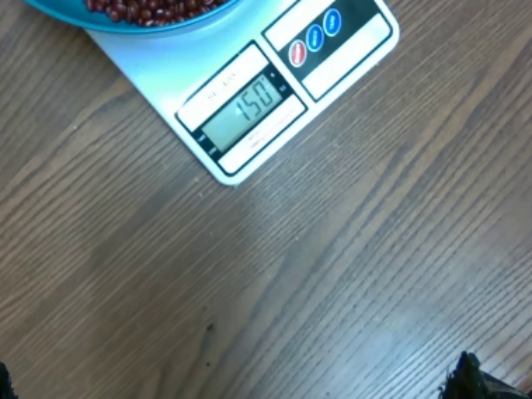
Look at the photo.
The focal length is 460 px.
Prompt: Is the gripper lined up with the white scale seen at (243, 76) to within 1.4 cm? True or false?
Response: false

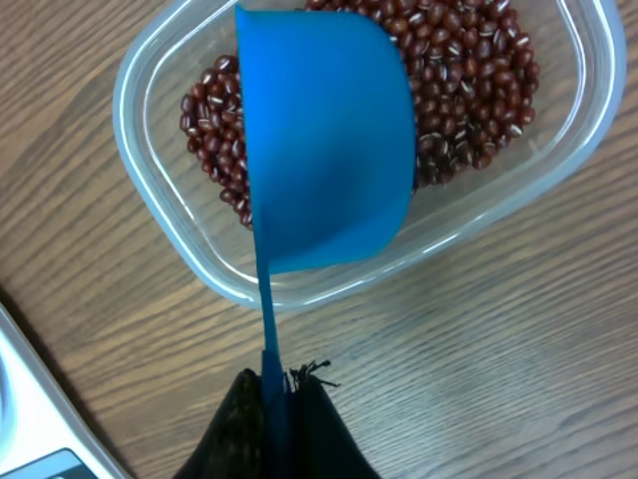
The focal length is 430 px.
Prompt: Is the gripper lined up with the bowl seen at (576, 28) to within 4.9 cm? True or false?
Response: false

